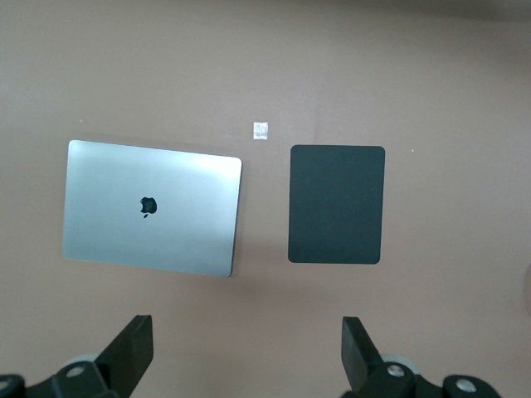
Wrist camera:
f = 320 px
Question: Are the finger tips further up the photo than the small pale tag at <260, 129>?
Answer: no

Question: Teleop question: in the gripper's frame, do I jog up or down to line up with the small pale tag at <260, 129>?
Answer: up

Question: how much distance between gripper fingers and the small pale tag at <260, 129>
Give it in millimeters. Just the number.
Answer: 434

